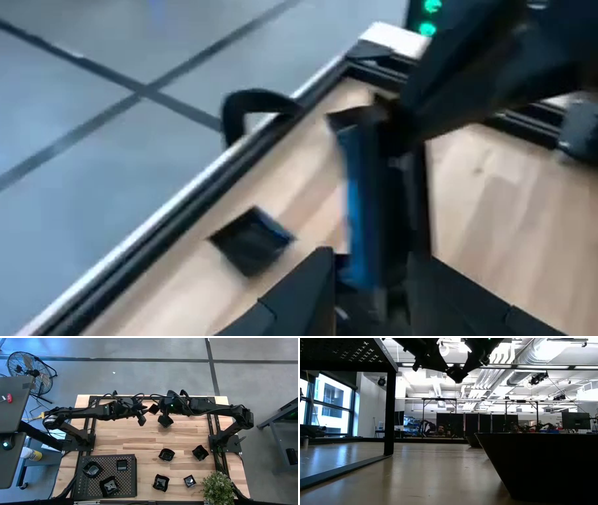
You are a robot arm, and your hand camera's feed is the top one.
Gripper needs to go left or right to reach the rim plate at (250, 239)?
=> I'd say left.
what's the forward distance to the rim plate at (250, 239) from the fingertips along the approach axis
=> Still 0.286 m.
